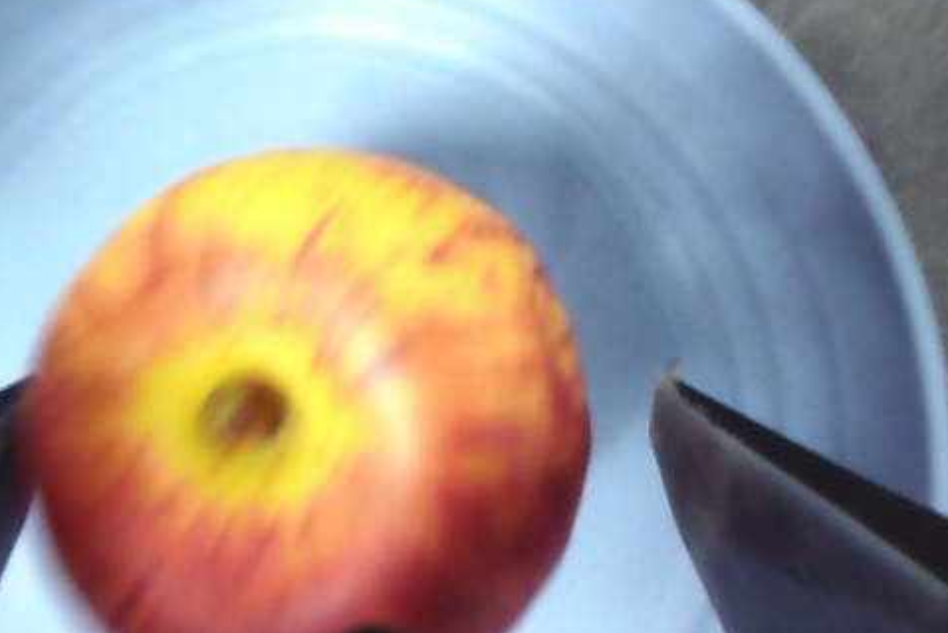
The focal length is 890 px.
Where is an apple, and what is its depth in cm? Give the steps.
Position in the image: (306, 423)
Opposite edges: (34, 478), (577, 363)
Apparent span = sqrt((577 - 34)^2 + (478 - 363)^2) = 555 px
Real span: about 6.3 cm
Depth = focal length * real span / apparent span = 890 * 6.3 / 555 = 10.1 cm
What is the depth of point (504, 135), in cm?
16.8
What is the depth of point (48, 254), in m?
0.18
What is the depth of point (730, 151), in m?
0.15
